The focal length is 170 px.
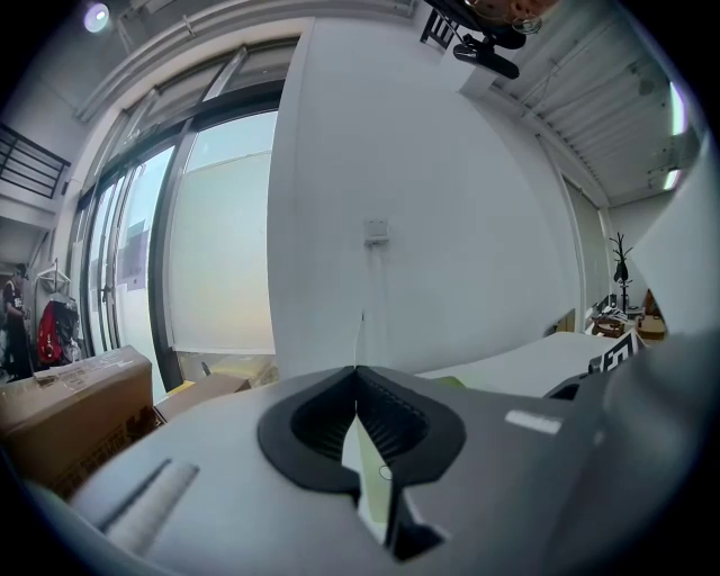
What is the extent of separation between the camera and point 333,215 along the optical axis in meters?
0.561

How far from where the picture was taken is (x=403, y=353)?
569mm

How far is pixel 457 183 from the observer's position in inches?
24.75

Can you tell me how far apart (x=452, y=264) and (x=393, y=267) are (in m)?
0.248

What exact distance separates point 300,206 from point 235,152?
3.157 ft

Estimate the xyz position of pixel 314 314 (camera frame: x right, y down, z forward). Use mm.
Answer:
(-138, 97, 539)

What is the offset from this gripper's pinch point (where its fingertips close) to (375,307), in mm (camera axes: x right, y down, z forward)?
(53, 24, 455)

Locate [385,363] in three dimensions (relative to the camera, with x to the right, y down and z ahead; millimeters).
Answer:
(99, 278, 559)

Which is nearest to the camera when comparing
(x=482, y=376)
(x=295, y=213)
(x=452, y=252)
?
(x=482, y=376)

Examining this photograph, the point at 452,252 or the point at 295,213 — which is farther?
the point at 452,252

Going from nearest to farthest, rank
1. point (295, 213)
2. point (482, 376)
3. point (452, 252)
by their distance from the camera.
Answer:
1. point (482, 376)
2. point (295, 213)
3. point (452, 252)

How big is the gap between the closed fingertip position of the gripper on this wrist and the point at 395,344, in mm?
500

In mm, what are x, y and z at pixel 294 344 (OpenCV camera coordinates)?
(-204, 196, 517)

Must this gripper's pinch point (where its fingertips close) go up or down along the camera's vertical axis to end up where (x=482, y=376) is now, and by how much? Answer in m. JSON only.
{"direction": "down", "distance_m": 0.225}

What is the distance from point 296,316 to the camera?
1.721 feet

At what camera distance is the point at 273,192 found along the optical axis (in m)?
0.522

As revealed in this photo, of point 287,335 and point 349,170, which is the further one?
point 349,170

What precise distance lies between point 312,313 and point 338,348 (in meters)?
0.145

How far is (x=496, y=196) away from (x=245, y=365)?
161.7 centimetres

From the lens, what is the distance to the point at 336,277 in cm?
55.4

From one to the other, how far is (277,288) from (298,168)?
0.455 metres

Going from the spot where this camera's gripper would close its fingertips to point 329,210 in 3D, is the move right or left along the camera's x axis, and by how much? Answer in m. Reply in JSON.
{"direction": "left", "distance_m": 0.105}

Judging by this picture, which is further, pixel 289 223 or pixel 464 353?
pixel 464 353

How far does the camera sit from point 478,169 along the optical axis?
654 millimetres

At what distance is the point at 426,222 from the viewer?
601mm

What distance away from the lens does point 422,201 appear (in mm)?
603

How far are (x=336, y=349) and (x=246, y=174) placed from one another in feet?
3.747
